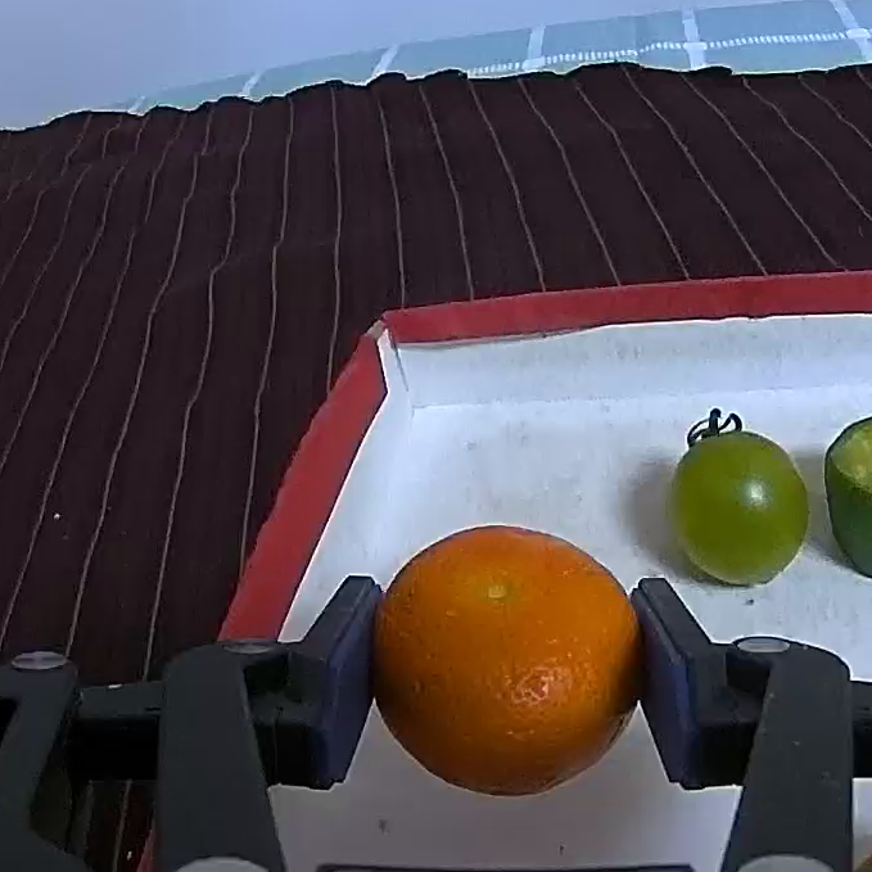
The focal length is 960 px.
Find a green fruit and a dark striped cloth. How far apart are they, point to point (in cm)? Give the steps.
Green fruit: pixel (740, 497), depth ≈ 20.1 cm
Dark striped cloth: pixel (54, 387), depth ≈ 33.3 cm
Difference in the image plane ≈ 22.0 cm
Depth difference = 33.3 - 20.1 = 13.2 cm
Total distance = sqrt(difference in the image plane^2 + depth difference^2) = sqrt(22.0^2 + 13.2^2) = 25.7 cm
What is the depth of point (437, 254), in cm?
35.6
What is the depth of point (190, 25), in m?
0.863
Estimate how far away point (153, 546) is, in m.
0.260
